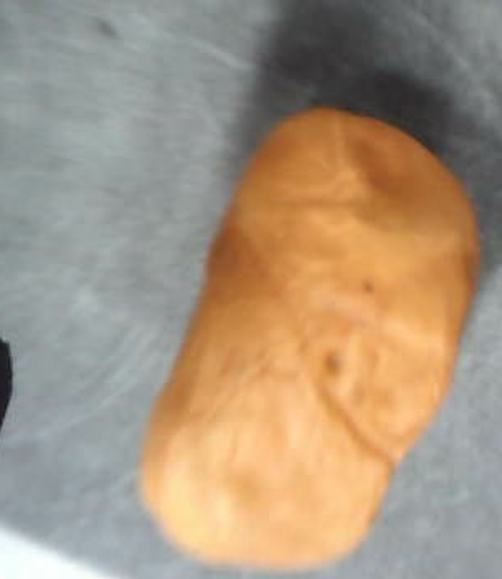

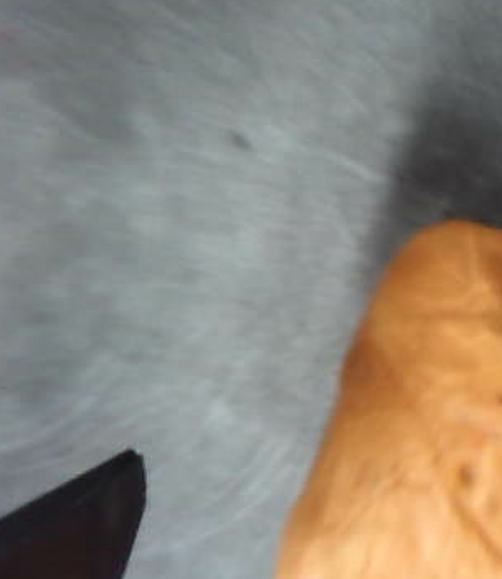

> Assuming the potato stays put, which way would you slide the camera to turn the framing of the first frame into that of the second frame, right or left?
left
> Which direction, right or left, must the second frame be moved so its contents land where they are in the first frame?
left
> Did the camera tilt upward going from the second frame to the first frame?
no
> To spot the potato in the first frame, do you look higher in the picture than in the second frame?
yes
